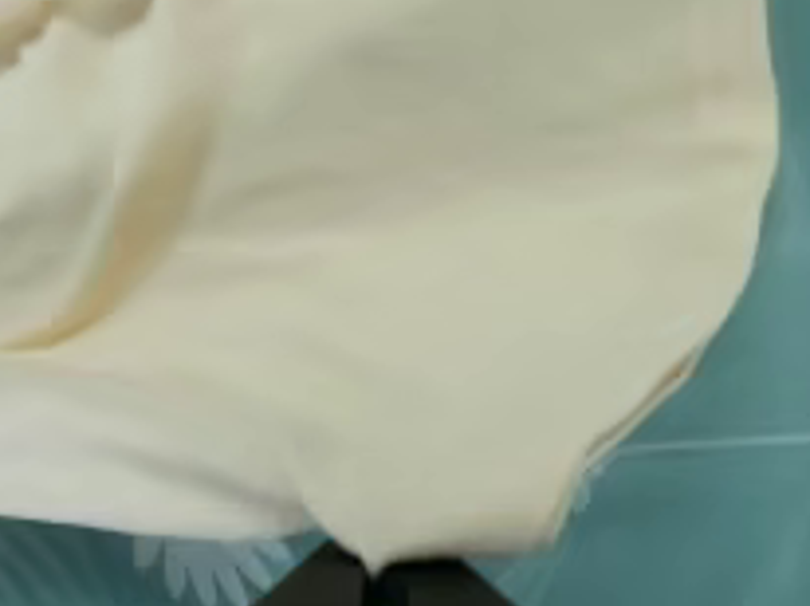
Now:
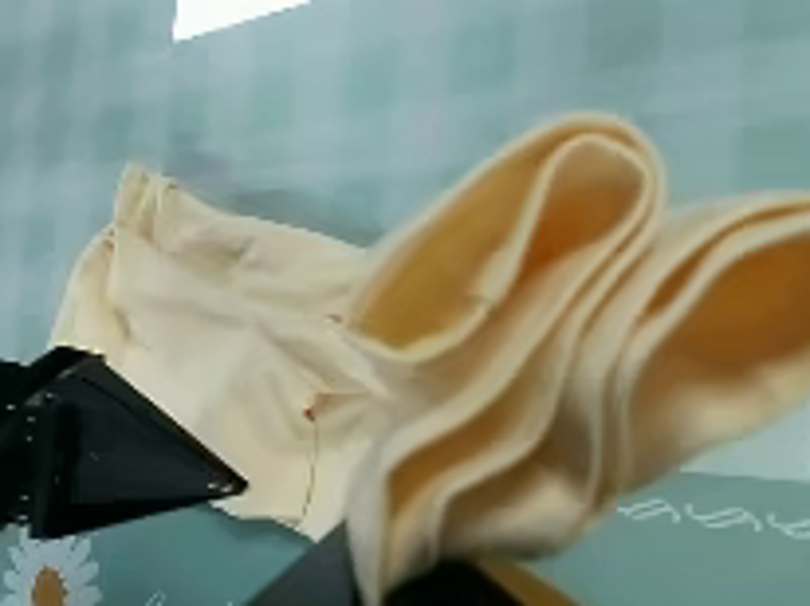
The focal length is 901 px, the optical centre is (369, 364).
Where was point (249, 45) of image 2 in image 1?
out of view
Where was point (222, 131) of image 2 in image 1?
out of view
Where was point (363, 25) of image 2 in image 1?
out of view
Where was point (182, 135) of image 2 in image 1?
out of view
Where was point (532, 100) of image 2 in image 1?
out of view
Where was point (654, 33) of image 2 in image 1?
out of view
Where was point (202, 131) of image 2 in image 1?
out of view
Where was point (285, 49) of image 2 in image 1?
out of view
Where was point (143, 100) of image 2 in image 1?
out of view
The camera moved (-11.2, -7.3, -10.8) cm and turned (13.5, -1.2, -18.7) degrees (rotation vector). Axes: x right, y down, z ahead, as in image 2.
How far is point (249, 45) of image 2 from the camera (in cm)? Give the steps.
In image 1: out of view, so can't triangulate
Estimated depth ~ 58.1 cm
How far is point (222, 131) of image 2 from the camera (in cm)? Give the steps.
In image 1: out of view, so can't triangulate
Estimated depth ~ 58.8 cm
